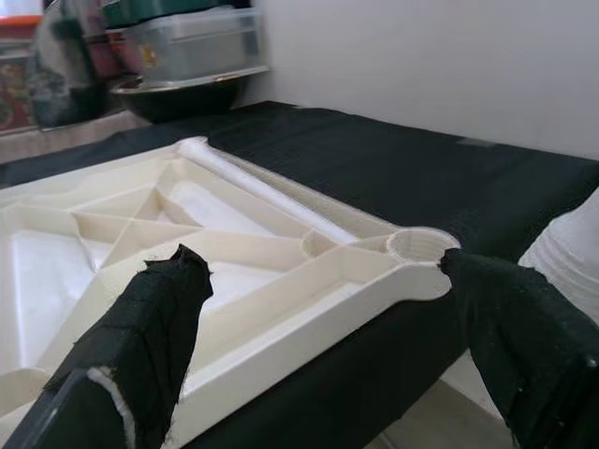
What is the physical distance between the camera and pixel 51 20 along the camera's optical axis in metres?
1.069

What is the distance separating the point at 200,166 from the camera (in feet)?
1.841

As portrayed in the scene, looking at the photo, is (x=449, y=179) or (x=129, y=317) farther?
(x=449, y=179)

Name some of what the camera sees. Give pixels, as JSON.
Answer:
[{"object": "dark bowl", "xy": [178, 94]}]

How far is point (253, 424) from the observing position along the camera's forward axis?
8.86 inches

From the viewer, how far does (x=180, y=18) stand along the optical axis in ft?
2.880

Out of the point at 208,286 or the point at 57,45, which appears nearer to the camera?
the point at 208,286

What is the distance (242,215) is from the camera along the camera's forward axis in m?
0.453

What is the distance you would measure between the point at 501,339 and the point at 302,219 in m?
0.316

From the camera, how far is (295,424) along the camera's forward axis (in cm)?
24.0

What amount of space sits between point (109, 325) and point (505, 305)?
0.075 metres

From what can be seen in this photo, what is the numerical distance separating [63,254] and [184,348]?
399 millimetres

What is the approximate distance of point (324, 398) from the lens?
24.9cm

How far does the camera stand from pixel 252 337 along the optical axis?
25.8 cm

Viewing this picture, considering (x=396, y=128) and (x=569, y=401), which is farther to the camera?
(x=396, y=128)

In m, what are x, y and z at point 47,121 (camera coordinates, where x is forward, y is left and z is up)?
(1.109, 0.748, 0.306)

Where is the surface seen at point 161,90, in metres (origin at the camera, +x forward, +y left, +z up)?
(0.929, 0.347, 0.330)

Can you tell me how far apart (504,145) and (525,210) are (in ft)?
0.775
